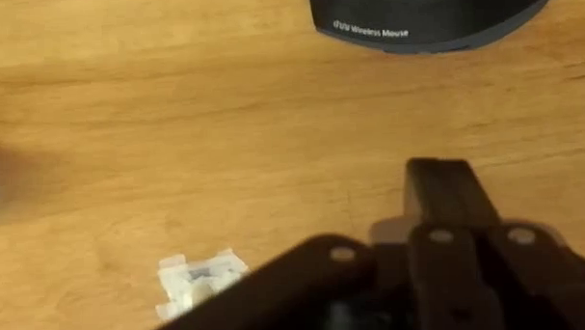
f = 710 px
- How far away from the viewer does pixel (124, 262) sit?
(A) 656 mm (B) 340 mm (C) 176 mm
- (B)
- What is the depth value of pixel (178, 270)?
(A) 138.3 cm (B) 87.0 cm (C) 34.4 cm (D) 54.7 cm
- (C)
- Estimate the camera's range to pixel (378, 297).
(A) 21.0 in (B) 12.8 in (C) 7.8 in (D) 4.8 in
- (D)
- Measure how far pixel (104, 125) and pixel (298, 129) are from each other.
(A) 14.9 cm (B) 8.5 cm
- (B)
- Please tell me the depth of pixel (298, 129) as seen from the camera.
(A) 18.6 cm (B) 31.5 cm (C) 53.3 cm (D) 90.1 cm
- (B)
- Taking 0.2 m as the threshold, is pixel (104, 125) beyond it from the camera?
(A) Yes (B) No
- (A)
